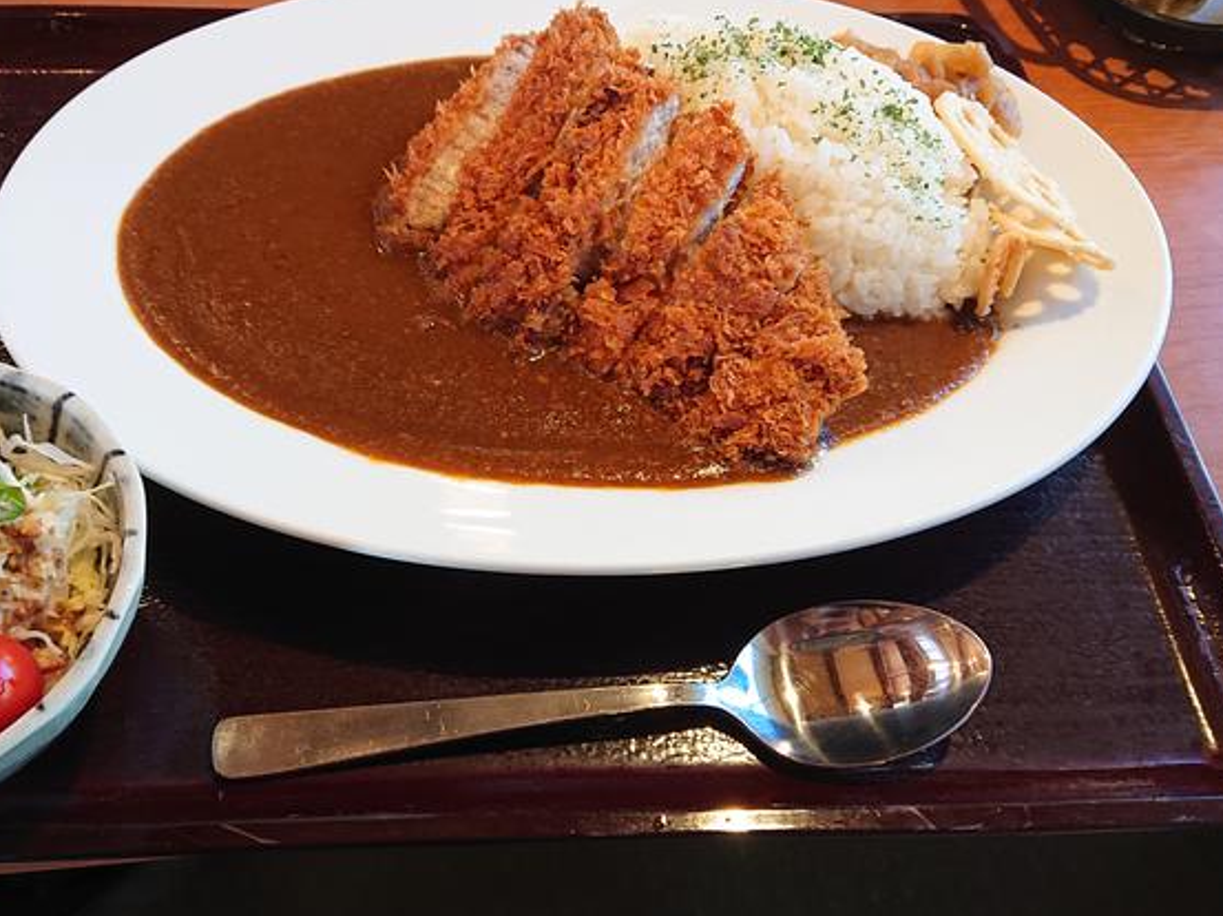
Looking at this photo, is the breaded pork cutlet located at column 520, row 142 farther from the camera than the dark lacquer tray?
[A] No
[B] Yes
[B]
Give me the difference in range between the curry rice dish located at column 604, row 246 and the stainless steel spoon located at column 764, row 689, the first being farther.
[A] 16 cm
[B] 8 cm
[B]
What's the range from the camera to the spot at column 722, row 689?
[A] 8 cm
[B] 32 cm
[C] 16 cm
[B]
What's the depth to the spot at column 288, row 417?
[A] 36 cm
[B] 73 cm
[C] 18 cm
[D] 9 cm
[A]
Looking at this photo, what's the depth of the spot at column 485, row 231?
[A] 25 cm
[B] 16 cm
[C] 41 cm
[C]
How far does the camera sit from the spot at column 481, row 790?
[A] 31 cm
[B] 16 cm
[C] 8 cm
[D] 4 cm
[A]
